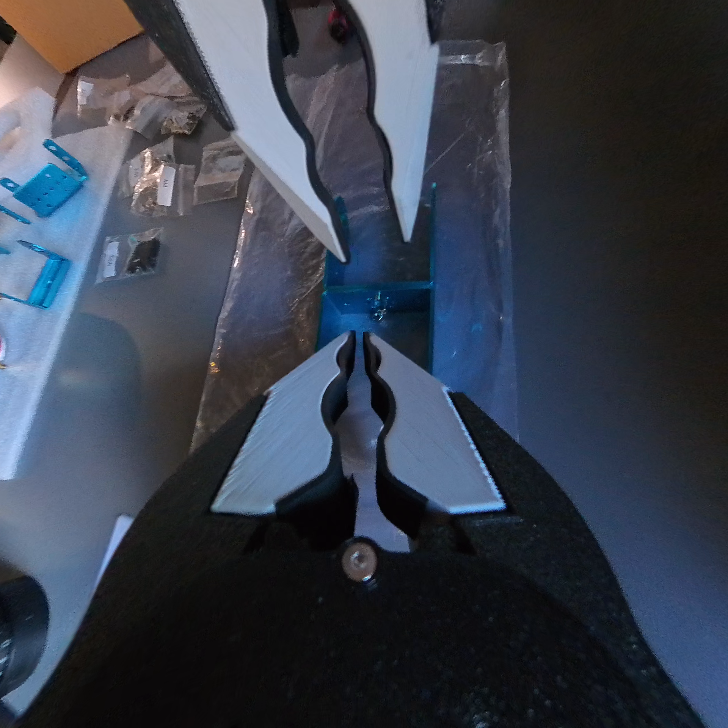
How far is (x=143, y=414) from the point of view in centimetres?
19.6

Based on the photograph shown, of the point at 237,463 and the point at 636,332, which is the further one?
the point at 636,332

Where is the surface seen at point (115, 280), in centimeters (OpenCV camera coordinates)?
(-18.9, -6.3, 23.3)

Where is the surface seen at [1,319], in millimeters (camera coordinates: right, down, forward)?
(-298, -37, 251)

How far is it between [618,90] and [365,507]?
265mm

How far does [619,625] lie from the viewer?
0.048 meters

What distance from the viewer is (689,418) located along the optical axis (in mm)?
126

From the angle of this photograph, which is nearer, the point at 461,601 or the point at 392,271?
the point at 461,601

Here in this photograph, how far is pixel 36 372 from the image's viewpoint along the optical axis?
0.225 meters

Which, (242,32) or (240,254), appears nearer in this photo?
(242,32)

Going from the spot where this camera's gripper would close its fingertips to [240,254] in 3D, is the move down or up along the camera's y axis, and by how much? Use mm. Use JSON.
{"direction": "up", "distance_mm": 61}

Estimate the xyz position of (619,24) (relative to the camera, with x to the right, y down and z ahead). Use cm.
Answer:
(15.2, -20.2, 18.1)

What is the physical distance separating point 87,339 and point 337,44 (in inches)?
11.65

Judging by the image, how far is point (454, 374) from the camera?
15.4 cm

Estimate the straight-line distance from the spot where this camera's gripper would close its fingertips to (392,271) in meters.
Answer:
0.049

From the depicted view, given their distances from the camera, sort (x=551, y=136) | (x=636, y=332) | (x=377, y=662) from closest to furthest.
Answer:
(x=377, y=662)
(x=636, y=332)
(x=551, y=136)

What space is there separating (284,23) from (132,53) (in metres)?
0.345

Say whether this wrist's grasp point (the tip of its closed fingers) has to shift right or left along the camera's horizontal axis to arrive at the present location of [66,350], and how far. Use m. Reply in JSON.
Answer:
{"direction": "left", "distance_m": 0.223}

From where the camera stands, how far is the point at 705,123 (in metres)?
0.154

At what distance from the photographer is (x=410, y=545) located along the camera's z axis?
137 mm

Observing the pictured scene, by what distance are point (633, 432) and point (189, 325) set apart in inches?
9.84

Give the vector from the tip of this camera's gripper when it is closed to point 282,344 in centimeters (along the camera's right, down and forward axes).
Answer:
(-4.9, 0.3, 3.1)

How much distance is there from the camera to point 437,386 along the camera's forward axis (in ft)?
0.324

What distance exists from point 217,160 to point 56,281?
15.8 cm

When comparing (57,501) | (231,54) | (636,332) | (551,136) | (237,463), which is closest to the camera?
(237,463)

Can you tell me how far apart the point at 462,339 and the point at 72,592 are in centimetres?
26.1

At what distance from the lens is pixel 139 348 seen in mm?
211
